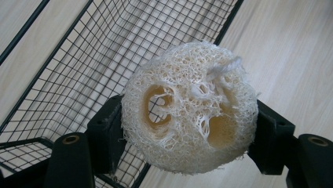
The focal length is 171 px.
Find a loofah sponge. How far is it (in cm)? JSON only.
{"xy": [188, 107], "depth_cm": 7.5}
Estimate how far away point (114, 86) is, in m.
0.251
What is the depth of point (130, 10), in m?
0.266
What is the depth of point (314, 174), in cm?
5.0
